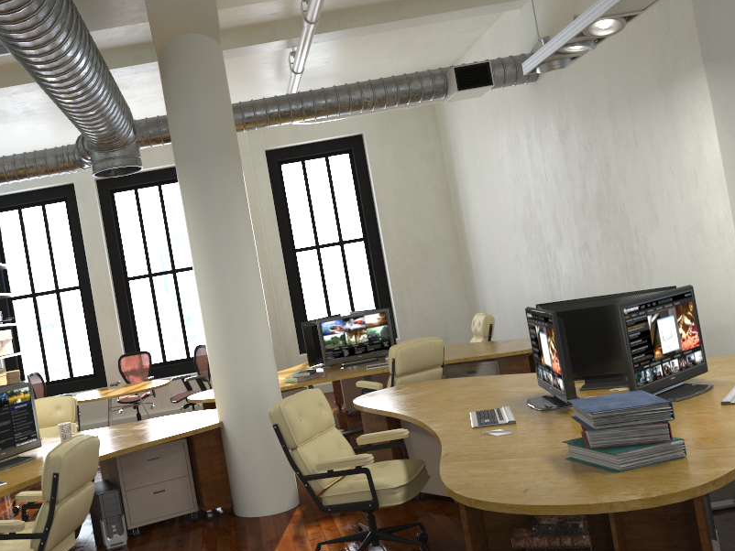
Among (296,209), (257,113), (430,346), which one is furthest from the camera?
(296,209)

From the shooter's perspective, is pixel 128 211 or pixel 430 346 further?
pixel 128 211

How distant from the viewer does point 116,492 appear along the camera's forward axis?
5755mm

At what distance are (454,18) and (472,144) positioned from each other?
2.77 metres

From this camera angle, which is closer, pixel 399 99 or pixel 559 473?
pixel 559 473

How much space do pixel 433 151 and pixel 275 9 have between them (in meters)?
5.52

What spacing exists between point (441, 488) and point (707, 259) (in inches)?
111

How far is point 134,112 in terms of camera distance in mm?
10777

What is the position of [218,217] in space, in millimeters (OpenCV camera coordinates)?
(-1125, -443, 6080)

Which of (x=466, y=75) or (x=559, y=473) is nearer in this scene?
(x=559, y=473)

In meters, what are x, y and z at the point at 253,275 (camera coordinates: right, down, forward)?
(-0.88, 0.00, 6.20)

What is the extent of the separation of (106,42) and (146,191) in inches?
449

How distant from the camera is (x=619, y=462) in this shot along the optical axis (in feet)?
10.8

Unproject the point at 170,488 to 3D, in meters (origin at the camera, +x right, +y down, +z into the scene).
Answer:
(-1.50, 1.64, 6.08)

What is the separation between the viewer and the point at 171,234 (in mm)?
19188

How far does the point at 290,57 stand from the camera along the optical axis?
9813 mm

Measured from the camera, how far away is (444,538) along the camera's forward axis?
505cm

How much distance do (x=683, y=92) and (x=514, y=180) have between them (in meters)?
3.76

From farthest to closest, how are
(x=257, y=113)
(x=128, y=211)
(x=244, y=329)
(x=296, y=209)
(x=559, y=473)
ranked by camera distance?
1. (x=296, y=209)
2. (x=128, y=211)
3. (x=257, y=113)
4. (x=244, y=329)
5. (x=559, y=473)

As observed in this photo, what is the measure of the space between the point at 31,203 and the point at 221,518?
26.9 ft

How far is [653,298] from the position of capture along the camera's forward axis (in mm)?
4695

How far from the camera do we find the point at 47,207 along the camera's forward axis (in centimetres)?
1786

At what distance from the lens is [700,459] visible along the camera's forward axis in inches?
132
